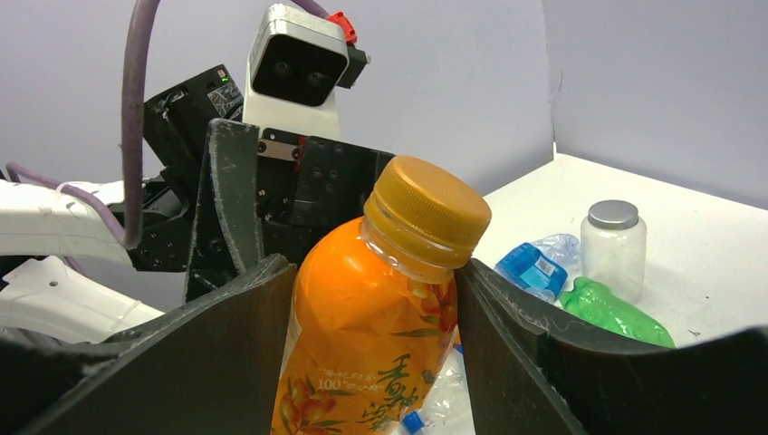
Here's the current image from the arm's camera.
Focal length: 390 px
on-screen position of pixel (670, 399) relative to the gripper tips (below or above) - below
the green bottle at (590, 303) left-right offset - right by 249 mm
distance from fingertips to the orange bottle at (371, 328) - 32 mm
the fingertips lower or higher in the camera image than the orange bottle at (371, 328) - higher
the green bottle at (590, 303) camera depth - 457 mm
